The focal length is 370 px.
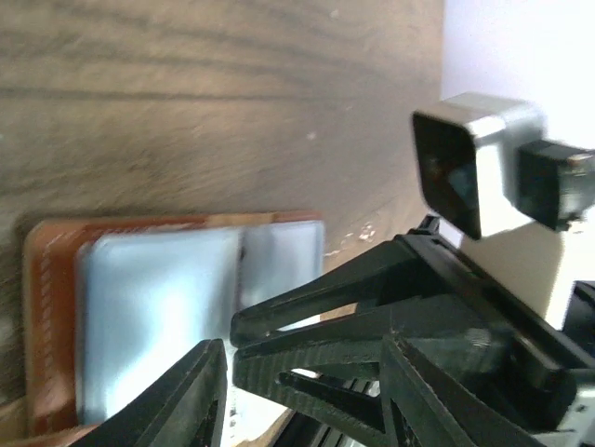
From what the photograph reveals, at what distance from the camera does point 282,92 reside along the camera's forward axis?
17.6 cm

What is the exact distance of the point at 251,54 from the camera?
5.98 inches

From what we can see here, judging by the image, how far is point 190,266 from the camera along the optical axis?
0.121 meters

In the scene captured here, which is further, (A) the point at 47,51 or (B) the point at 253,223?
(B) the point at 253,223

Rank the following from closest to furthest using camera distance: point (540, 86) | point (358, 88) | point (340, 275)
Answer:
1. point (340, 275)
2. point (358, 88)
3. point (540, 86)

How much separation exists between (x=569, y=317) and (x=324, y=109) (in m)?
0.160

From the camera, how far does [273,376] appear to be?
121mm

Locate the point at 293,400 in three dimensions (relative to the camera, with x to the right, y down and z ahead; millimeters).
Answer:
(-3, 60, 126)

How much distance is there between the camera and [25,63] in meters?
0.081

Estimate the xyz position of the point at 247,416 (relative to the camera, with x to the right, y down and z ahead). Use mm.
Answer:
(-25, 88, 167)

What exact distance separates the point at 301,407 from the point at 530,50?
2.164ft

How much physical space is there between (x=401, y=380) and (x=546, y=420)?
64 millimetres

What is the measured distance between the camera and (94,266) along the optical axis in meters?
0.091

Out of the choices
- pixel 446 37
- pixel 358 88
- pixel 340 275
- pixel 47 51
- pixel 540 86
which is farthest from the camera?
pixel 446 37

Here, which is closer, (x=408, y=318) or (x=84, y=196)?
(x=84, y=196)

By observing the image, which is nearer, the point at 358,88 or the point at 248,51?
the point at 248,51

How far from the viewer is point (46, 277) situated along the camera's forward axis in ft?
0.279

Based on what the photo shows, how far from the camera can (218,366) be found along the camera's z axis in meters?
0.092

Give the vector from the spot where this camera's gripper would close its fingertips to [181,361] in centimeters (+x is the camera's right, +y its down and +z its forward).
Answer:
(-2.6, -0.6, -1.7)

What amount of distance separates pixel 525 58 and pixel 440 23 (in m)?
0.153

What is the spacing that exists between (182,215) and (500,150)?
0.340 ft

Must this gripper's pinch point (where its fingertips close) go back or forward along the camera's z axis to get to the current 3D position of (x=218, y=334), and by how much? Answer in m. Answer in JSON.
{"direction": "forward", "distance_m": 0.042}

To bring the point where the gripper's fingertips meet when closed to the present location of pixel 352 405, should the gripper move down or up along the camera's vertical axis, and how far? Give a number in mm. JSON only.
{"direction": "down", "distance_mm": 30}

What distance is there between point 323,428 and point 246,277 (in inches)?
6.84

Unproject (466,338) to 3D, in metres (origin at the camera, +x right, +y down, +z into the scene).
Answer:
(0.050, 0.034, 0.109)

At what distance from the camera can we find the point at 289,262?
0.600ft

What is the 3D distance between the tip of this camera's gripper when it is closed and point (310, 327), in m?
0.028
